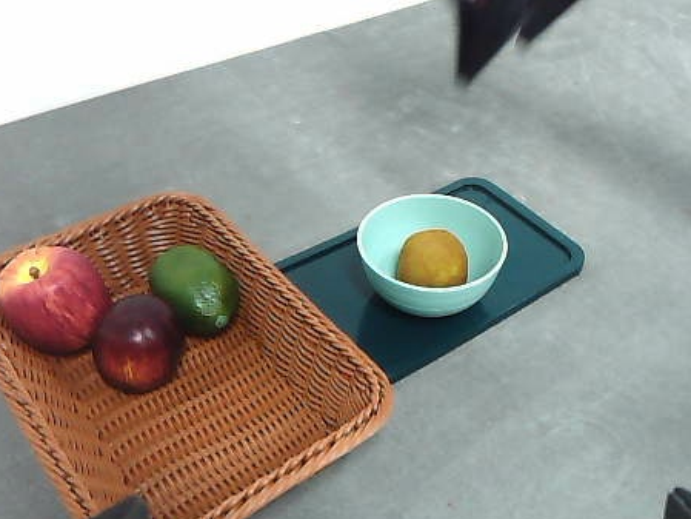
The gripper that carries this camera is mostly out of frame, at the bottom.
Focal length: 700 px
**Question:** Tool tip moves 100 millimeters along its heading. Still short of the wicker basket located at 216,421 afterwards? (Y/N)
**Answer:** Y.

**Question:** My fingers vs the wicker basket located at 216,421: how far apart, left to right? No need to be exact.
**Answer:** Left 138 millimeters.

